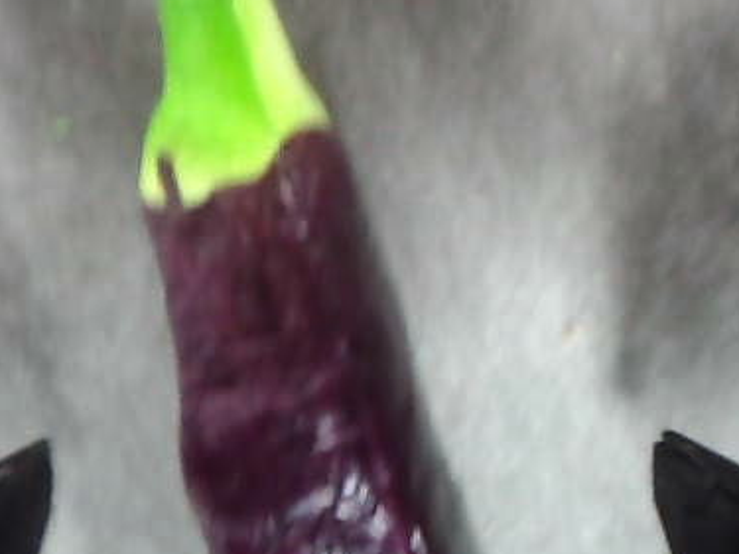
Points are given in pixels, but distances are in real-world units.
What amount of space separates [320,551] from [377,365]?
0.028 metres

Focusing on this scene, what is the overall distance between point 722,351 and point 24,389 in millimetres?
116

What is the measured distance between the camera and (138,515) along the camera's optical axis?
154 mm

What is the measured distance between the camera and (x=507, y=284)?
147 mm

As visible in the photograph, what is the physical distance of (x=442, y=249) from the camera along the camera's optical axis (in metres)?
0.146

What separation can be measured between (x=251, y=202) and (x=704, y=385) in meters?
0.084

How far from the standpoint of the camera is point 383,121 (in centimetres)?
14.2

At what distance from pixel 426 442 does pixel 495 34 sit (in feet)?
0.222

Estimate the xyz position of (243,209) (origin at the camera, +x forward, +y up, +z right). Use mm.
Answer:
(116, 9, -16)

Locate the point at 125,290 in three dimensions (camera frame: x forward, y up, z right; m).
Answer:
(0.146, -0.002, -0.040)

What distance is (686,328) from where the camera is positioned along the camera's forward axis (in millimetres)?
149

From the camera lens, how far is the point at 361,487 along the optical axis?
12.4cm

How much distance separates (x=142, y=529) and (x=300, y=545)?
4.3cm

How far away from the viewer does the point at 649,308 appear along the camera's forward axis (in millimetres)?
148

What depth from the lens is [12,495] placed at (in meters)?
0.115

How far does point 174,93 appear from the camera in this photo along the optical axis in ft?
0.380

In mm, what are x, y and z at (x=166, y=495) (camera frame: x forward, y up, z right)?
(153, -38, -35)
